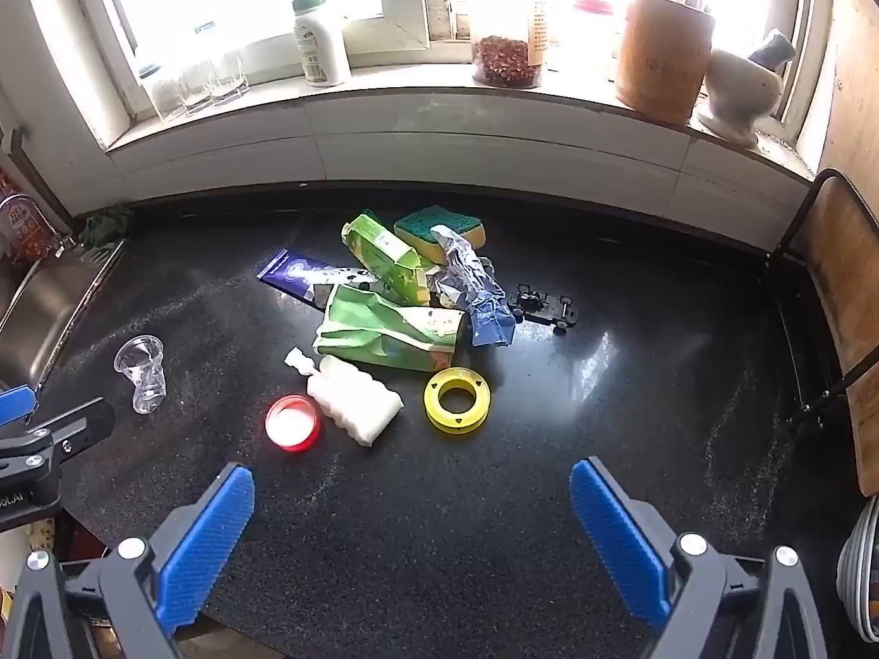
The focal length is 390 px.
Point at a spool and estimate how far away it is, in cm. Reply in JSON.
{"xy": [468, 380], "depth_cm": 33.5}
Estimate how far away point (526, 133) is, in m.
0.358
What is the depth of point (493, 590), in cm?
26.0
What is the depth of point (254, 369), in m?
0.389
